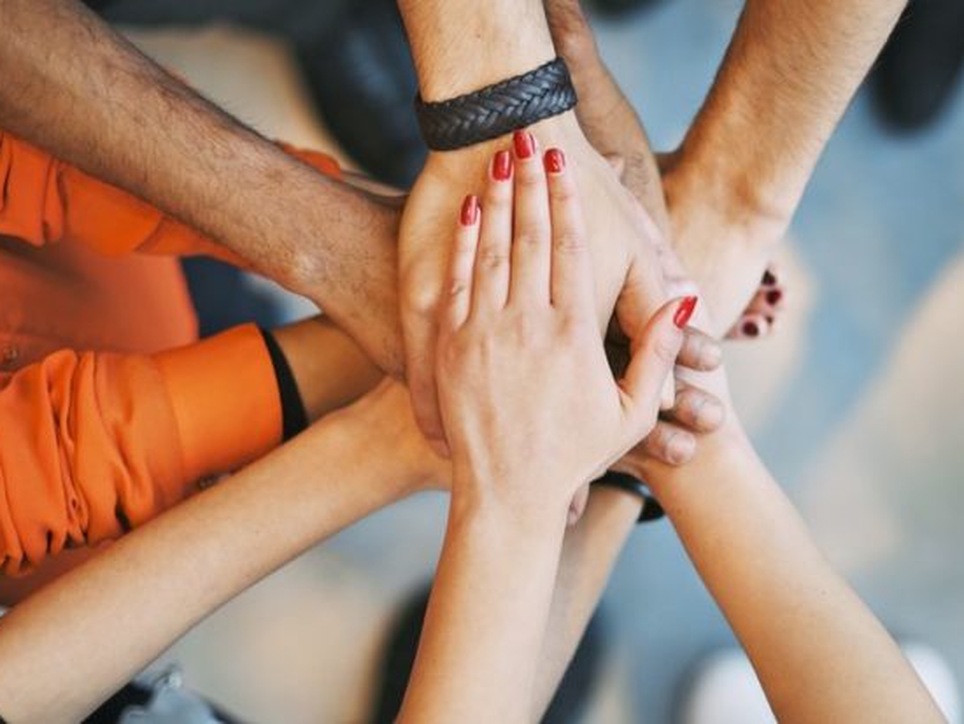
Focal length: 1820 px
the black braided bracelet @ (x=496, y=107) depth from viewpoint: 89 centimeters
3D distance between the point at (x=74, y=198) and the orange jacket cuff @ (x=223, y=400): 13 centimeters
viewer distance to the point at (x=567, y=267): 88 centimeters
